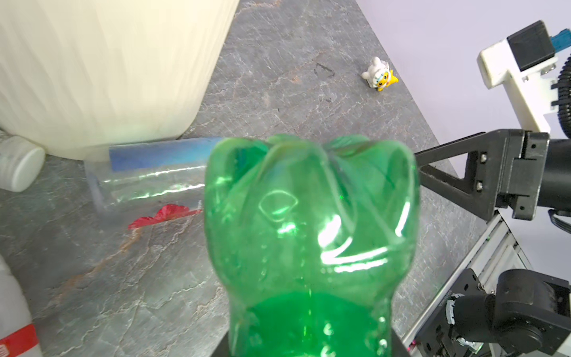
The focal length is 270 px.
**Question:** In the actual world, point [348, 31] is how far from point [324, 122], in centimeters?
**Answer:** 26.7 cm

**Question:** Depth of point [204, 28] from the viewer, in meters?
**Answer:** 0.194 m

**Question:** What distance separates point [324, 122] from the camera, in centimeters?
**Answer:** 44.9 cm

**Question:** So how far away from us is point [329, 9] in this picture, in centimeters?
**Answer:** 59.3 cm

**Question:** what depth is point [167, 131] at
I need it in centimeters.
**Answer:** 29.1 cm

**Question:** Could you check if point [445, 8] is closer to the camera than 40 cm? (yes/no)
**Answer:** no

